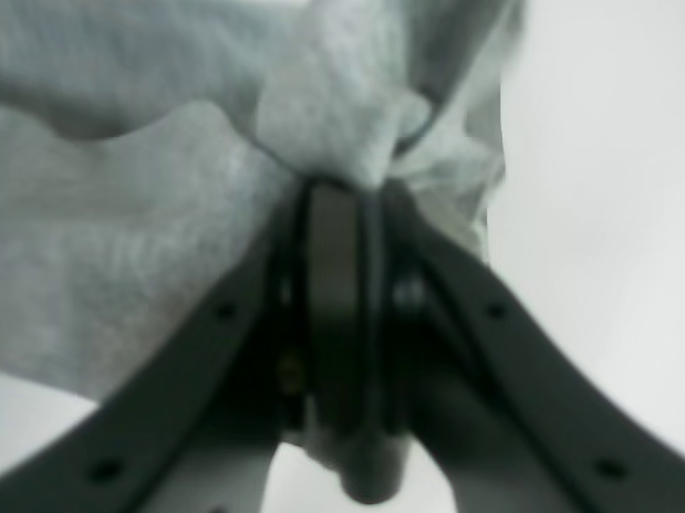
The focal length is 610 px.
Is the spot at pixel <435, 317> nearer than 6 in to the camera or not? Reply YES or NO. YES
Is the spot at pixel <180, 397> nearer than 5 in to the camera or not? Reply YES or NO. YES
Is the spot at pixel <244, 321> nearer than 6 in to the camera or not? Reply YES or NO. YES
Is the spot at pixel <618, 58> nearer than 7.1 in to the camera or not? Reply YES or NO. NO
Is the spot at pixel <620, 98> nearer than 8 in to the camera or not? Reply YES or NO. NO
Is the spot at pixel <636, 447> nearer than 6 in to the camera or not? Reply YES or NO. YES
